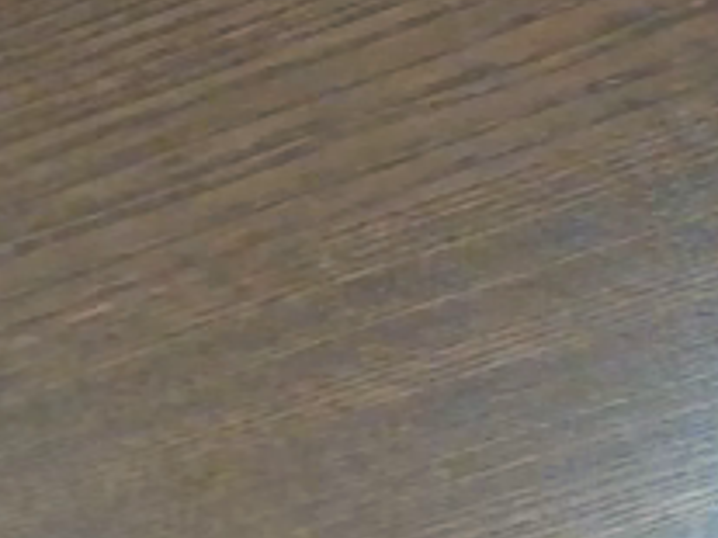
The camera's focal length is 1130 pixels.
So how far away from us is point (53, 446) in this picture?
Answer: Depth: 8.6 in.
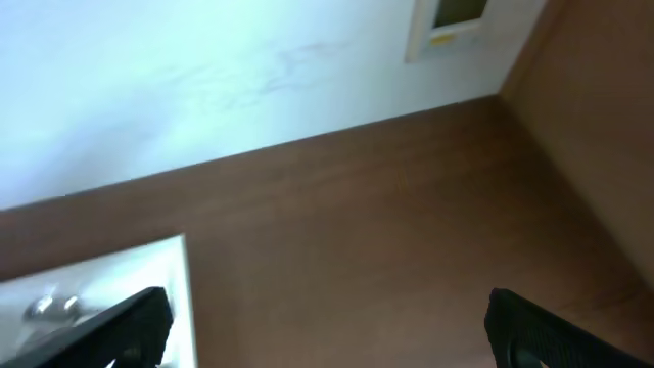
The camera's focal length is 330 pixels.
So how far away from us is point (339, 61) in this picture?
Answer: Depth: 19.9 in.
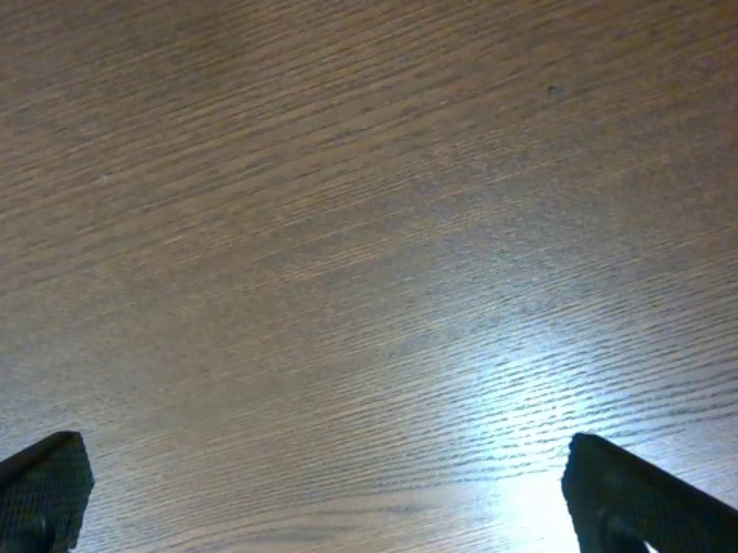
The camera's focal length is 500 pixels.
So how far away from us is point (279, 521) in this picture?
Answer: Depth: 9.7 in.
